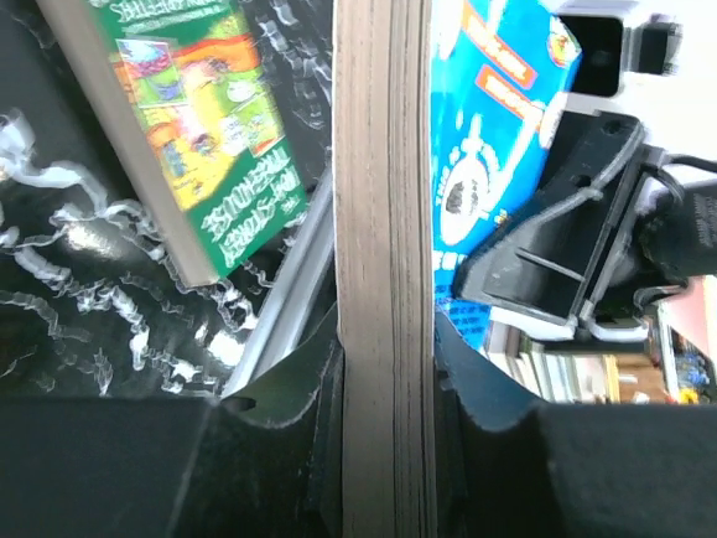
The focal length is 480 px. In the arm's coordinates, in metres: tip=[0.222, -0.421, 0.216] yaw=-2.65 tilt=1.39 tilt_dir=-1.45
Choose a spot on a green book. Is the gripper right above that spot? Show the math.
Green book: at (152, 32)
Where the gripper would land: (24, 333)
Gap right in the image ~ 0.016 m
Gap up in the image ~ 0.180 m
Image right, in the arm's axes = (cos(yaw), sin(yaw)) = (cos(-2.65), sin(-2.65)) = (-0.882, -0.472)
Image up, in the arm's axes = (-sin(yaw), cos(yaw)) = (0.472, -0.882)
Move = gap right * image right + gap up * image up = 0.016 * (-0.882, -0.472) + 0.180 * (0.472, -0.882) = (0.071, -0.166) m
Target = tip + move = (0.222, -0.421) + (0.071, -0.166) = (0.293, -0.587) m
Distance to move = sqrt(0.071**2 + (-0.166)**2) = 0.181 m
Lined up (within 0.02 m)? 0.181 >= 0.02, so no
